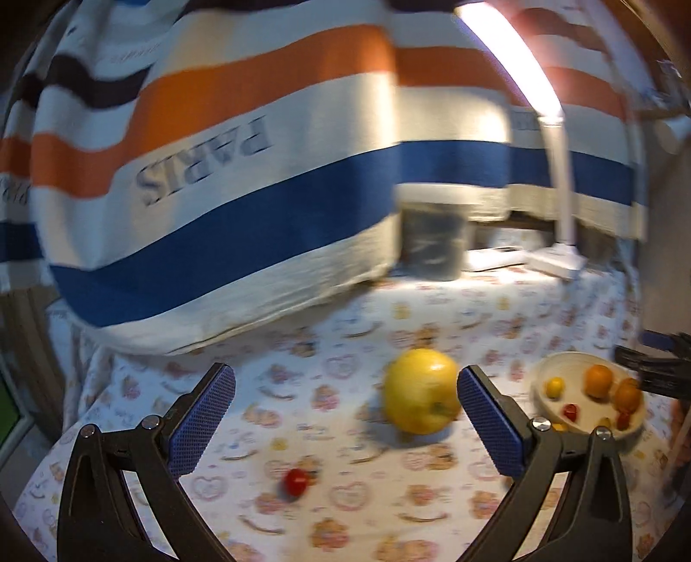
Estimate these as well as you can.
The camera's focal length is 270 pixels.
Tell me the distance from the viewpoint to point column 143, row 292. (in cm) 19.1
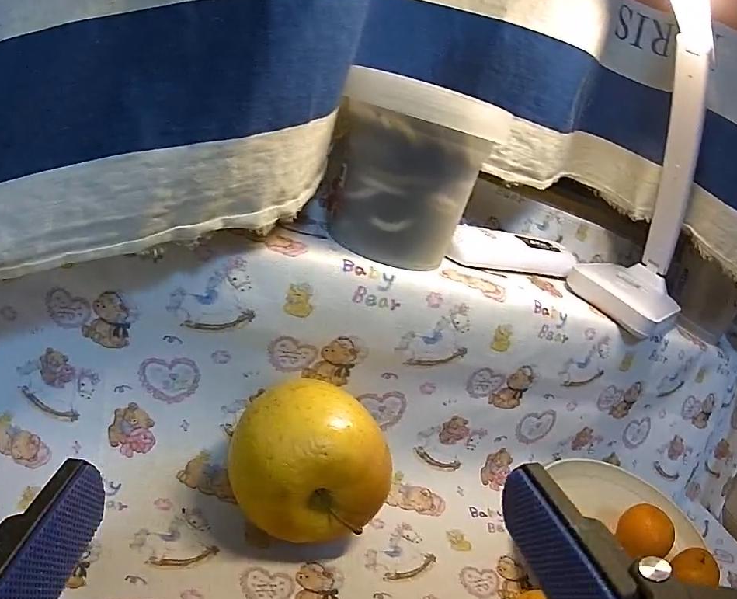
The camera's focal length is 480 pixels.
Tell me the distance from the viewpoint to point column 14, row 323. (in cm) 21.9
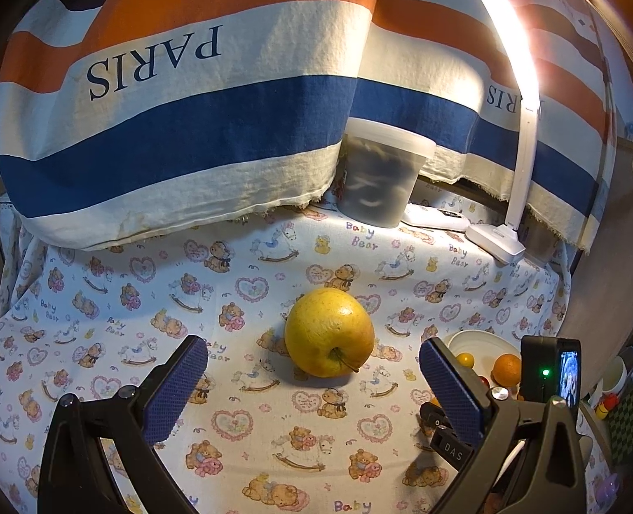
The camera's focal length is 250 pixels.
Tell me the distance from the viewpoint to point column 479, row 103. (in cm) 23.9
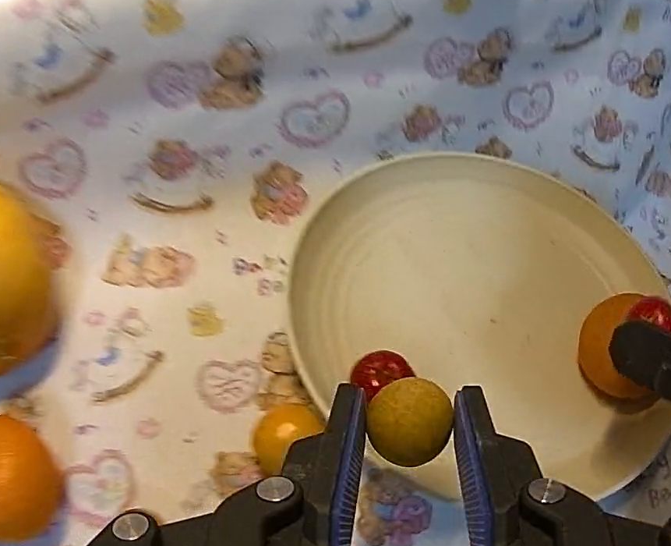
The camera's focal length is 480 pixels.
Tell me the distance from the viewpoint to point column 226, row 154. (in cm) 22.6
